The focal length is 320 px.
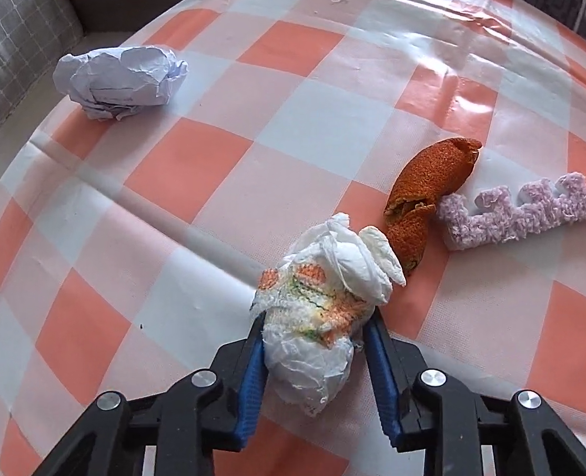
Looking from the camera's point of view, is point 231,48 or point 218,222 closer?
point 218,222

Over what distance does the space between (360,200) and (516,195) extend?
84 millimetres

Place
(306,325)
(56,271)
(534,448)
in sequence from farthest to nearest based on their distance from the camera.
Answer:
(56,271), (306,325), (534,448)

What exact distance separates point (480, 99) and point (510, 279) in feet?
0.375

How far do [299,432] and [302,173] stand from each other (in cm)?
11.6

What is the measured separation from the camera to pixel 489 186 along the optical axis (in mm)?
140

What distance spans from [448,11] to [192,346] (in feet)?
0.940

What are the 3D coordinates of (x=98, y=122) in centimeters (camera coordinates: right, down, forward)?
(-14.3, -8.3, 19.4)

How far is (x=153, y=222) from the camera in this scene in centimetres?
15.4

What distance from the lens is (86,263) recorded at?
0.150 metres

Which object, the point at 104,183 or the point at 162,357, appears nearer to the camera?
the point at 162,357

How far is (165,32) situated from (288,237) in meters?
0.229

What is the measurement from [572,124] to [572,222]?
89 millimetres

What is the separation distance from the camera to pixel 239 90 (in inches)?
7.24

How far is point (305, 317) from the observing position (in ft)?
0.328

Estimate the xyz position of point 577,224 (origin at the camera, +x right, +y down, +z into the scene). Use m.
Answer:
(0.152, -0.007, 0.124)

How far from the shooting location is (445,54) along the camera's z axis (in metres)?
0.179

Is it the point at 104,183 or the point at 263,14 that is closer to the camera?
the point at 104,183

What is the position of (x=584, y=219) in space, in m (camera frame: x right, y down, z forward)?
(0.159, -0.010, 0.125)

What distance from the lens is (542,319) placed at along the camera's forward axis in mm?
112

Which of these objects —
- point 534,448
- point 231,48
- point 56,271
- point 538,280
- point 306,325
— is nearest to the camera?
point 534,448

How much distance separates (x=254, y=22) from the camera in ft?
0.699

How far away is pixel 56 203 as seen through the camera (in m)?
0.170
